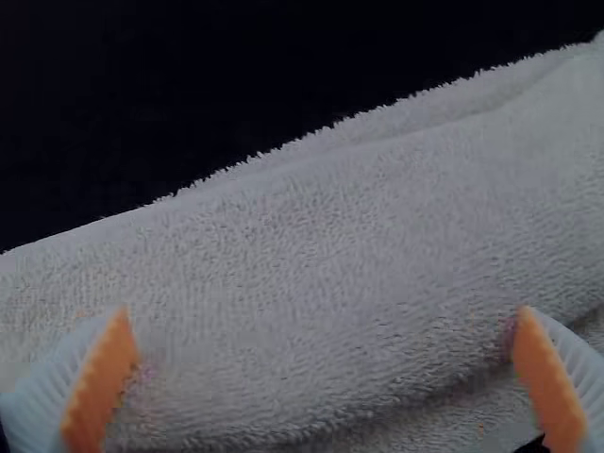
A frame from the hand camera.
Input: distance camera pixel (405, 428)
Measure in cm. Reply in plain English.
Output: I'd say 12.4cm.
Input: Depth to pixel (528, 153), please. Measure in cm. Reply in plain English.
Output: Maybe 14.3cm.
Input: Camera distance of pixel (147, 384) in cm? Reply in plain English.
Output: Somewhere near 12.2cm.
